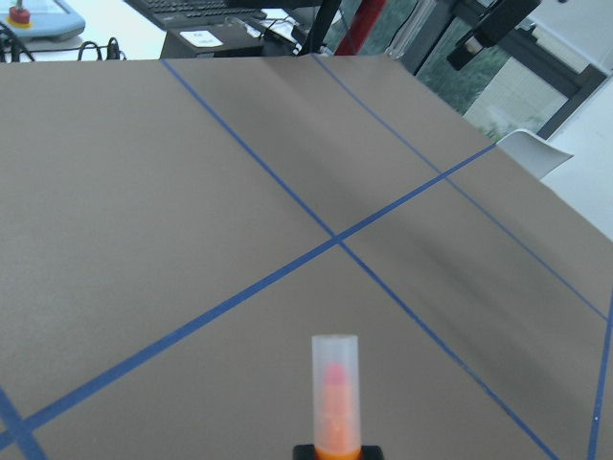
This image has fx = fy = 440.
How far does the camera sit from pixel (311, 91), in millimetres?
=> Approx. 880 millimetres.
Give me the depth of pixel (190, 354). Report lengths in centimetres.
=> Approx. 38.3 centimetres.
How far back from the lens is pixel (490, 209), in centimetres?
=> Approx. 89.4 centimetres.
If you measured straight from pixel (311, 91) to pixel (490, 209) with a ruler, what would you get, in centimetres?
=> Approx. 42.9 centimetres.
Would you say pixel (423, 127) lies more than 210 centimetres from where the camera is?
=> No.
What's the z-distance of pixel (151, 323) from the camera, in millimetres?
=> Approx. 385 millimetres.
